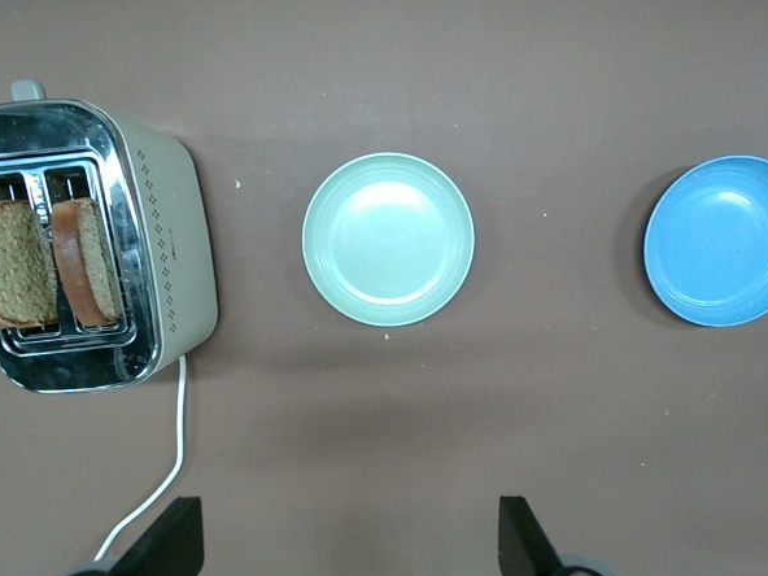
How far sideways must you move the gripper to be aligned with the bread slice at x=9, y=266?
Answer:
left: 301 mm
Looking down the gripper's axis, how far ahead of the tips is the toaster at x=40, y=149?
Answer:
260 mm
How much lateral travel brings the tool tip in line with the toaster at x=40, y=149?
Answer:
left: 272 mm
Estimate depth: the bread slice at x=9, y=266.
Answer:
412 mm
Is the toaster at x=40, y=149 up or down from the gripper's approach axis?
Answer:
up
